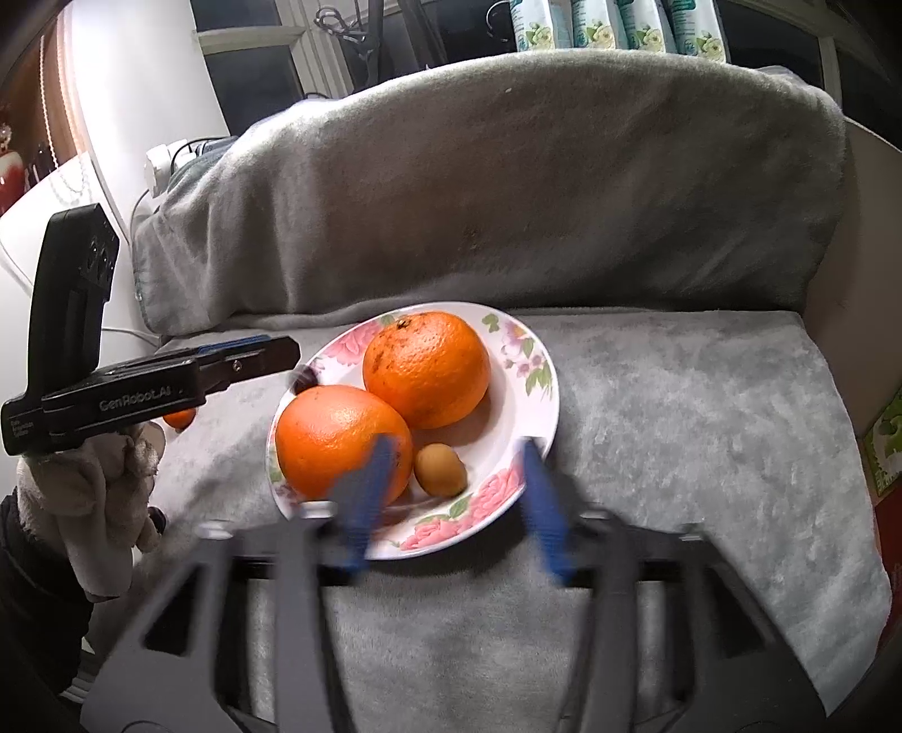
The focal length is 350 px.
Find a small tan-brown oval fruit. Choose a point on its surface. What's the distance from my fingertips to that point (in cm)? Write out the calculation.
Where the fingertips would meet: at (456, 452), depth ≈ 12.9 cm
Small tan-brown oval fruit: at (441, 469), depth ≈ 15.8 cm
Forward = object depth - fingertip depth = 15.8 - 12.9 = 2.9 cm
Right of the fingertips ≈ -0.6 cm
Down from the fingertips ≈ 1.7 cm
Straight-line distance = √(forward² + right² + down²) = √(2.9² + (-0.6)² + 1.7²) = 3.4 cm
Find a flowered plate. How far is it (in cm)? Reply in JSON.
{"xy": [536, 361], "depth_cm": 19.4}
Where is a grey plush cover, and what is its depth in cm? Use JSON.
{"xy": [705, 423], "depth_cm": 16.0}
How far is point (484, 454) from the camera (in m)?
0.181
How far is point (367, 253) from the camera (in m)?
0.278
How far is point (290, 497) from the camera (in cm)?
16.7
